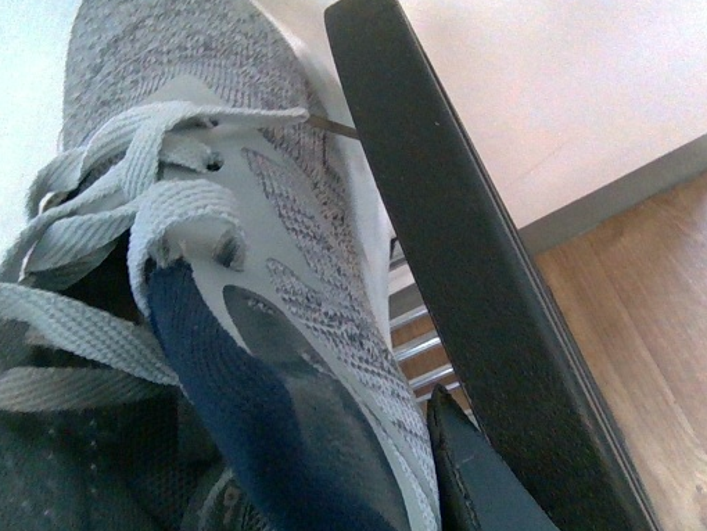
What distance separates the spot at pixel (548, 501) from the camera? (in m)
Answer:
0.089 m.
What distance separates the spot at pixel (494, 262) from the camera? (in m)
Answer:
0.105 m.
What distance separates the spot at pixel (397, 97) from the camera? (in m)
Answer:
0.126 m.
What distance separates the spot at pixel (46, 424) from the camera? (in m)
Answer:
0.085 m.
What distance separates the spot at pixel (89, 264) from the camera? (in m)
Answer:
0.091 m.
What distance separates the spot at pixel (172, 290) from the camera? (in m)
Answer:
0.072 m.
